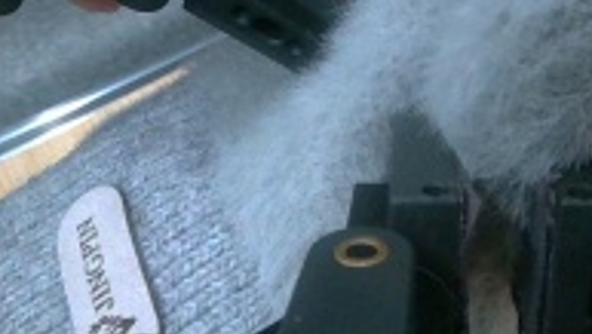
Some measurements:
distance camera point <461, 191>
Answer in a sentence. Point <461, 191> sits 8.2 centimeters from the camera.
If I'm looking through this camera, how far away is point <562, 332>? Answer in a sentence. From where the picture was taken, point <562, 332> is about 7.7 centimeters away.
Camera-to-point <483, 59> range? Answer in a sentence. The camera is separated from point <483, 59> by 8.3 centimeters.
